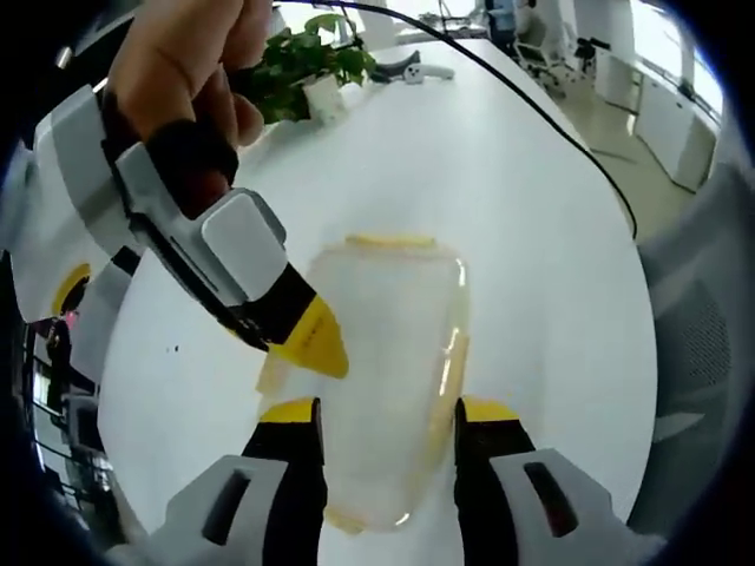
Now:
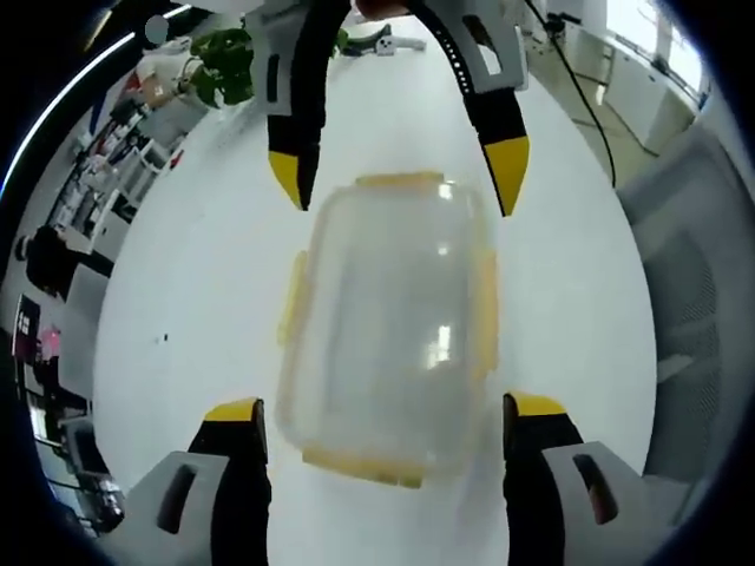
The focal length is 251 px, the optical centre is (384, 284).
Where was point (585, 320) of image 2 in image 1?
[577, 394]
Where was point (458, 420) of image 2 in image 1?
[423, 478]
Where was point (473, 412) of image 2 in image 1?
[439, 473]
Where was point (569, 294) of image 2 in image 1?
[563, 365]
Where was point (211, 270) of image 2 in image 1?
hidden
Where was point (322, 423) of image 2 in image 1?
hidden
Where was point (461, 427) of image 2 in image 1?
[426, 485]
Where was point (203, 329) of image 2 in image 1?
[210, 350]
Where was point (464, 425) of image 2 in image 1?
[428, 483]
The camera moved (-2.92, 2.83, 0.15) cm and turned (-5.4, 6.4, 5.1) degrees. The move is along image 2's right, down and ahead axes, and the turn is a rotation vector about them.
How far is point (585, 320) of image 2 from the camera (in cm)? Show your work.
Same point in image 1: (577, 394)
Lens distortion: too large to triangulate
Depth ≈ 15.8 cm
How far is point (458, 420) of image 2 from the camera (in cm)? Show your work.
Same point in image 1: (423, 478)
Lens distortion: too large to triangulate
Depth ≈ 15.6 cm
